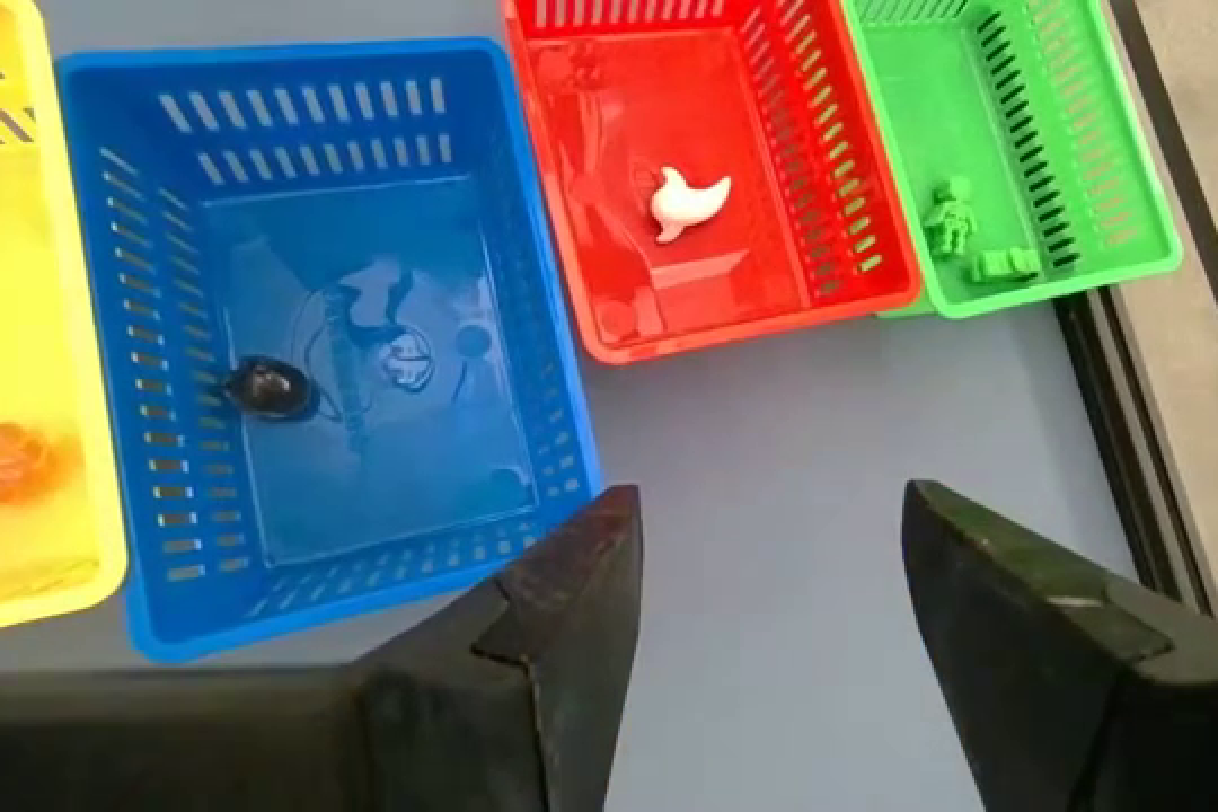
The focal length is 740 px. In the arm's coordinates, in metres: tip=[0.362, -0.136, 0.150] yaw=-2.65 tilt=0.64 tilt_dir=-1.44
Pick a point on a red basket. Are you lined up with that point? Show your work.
Red basket: pixel (709, 156)
Going straight down, the gripper lands at: (616, 557)
Offset right in the picture ≈ 0.030 m
Offset up in the picture ≈ 0.154 m
Picture right, in the arm's axes = (cos(yaw), sin(yaw)) = (cos(-2.65), sin(-2.65)) = (-0.882, -0.472)
Picture up, in the arm's axes = (-sin(yaw), cos(yaw)) = (0.472, -0.882)
Move = offset right · picture right + offset up · picture up = 0.030 · (-0.882, -0.472) + 0.154 · (0.472, -0.882) = (0.046, -0.150) m
Target = tip + move = (0.362, -0.136) + (0.046, -0.150) = (0.408, -0.286) m
Length of the move = √(0.046² + (-0.150)²) = 0.157 m
Lined up (within 0.02 m)? 0.157 ≥ 0.02, so no
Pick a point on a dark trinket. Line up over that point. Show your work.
Dark trinket: pixel (267, 389)
Going straight down, the gripper lands at: (616, 557)
Offset right in the picture ≈ -0.111 m
Offset up in the picture ≈ 0.048 m
Picture right, in the arm's axes = (cos(yaw), sin(yaw)) = (cos(-2.65), sin(-2.65)) = (-0.882, -0.472)
Picture up, in the arm's axes = (-sin(yaw), cos(yaw)) = (0.472, -0.882)
Move = offset right · picture right + offset up · picture up = -0.111 · (-0.882, -0.472) + 0.048 · (0.472, -0.882) = (0.121, 0.010) m
Target = tip + move = (0.362, -0.136) + (0.121, 0.010) = (0.483, -0.126) m
Length of the move = √(0.121² + 0.010²) = 0.121 m
Lined up already (within 0.02 m)? 0.121 ≥ 0.02, so no
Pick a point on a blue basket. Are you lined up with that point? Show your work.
Blue basket: pixel (321, 339)
Going straight down, the gripper lands at: (616, 557)
Offset right in the picture ≈ -0.101 m
Offset up in the picture ≈ 0.069 m
Picture right, in the arm's axes = (cos(yaw), sin(yaw)) = (cos(-2.65), sin(-2.65)) = (-0.882, -0.472)
Picture up, in the arm's axes = (-sin(yaw), cos(yaw)) = (0.472, -0.882)
Move = offset right · picture right + offset up · picture up = -0.101 · (-0.882, -0.472) + 0.069 · (0.472, -0.882) = (0.122, -0.013) m
Target = tip + move = (0.362, -0.136) + (0.122, -0.013) = (0.484, -0.149) m
Length of the move = √(0.122² + (-0.013)²) = 0.123 m
Lined up (within 0.02 m)? 0.123 ≥ 0.02, so no
